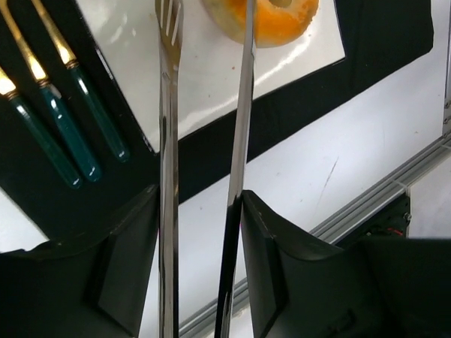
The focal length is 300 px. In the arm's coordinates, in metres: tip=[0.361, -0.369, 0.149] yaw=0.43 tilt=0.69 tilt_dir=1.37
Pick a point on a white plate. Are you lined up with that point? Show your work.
White plate: at (116, 5)
Where the gripper would land if lowered straight down: (147, 141)
Gap right in the picture ~ -0.014 m
Gap up in the picture ~ 0.099 m
Picture right, in the arm's axes = (cos(yaw), sin(yaw)) = (cos(0.43), sin(0.43)) = (0.909, 0.417)
Picture up, in the arm's axes = (-sin(yaw), cos(yaw)) = (-0.417, 0.909)
Move = gap right * picture right + gap up * picture up = -0.014 * (0.909, 0.417) + 0.099 * (-0.417, 0.909) = (-0.054, 0.084) m
New position = tip + move = (0.361, -0.369) + (-0.054, 0.084) = (0.307, -0.285) m
Length of the move = sqrt((-0.054)**2 + 0.084**2) = 0.100 m
Lined up (within 0.02 m)? 0.100 >= 0.02, so no
